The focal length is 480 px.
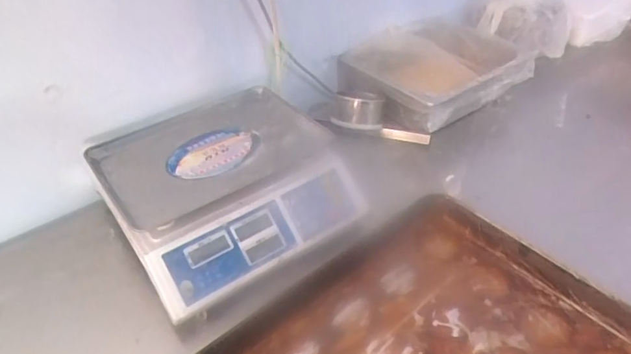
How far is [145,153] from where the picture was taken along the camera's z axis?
0.769 metres

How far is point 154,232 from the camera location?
65.2 centimetres

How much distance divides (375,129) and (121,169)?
464mm

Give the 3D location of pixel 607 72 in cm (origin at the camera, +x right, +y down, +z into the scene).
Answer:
(71.5, -25.5, 118.2)

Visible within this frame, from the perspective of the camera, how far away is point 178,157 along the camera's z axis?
0.771 m

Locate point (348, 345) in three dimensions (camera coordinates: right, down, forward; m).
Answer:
(0.043, 0.222, 0.638)

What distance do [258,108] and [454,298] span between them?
461 millimetres

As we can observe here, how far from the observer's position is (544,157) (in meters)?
0.962

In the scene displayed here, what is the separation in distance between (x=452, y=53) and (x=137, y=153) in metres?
0.699

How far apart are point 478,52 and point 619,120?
33.5cm

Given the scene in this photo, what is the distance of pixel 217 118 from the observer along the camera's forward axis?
0.876 meters

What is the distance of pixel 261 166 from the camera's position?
0.750m

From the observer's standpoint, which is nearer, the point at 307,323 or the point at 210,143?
the point at 307,323

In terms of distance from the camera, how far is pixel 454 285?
0.696 metres

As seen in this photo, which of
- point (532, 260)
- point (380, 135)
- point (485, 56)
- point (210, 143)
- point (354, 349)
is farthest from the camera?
point (485, 56)

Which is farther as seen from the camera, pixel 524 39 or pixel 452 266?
pixel 524 39

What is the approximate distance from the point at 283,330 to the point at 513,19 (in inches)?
41.21

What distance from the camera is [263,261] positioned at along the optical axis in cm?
69.3

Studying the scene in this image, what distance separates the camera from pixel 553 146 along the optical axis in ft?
3.235

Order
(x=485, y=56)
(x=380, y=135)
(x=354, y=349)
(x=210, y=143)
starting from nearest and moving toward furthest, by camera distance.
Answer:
(x=354, y=349), (x=210, y=143), (x=380, y=135), (x=485, y=56)

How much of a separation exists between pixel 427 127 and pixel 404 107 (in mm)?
60

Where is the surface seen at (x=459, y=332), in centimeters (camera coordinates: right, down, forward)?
(19.1, 20.7, 64.0)
